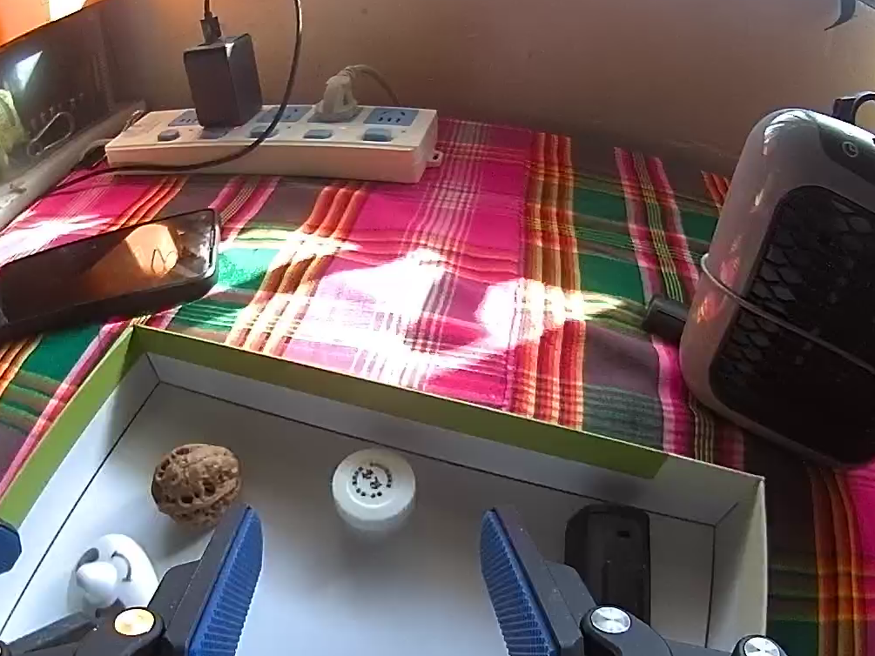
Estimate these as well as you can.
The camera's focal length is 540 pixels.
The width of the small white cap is 0.026m.
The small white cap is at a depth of 0.167m.
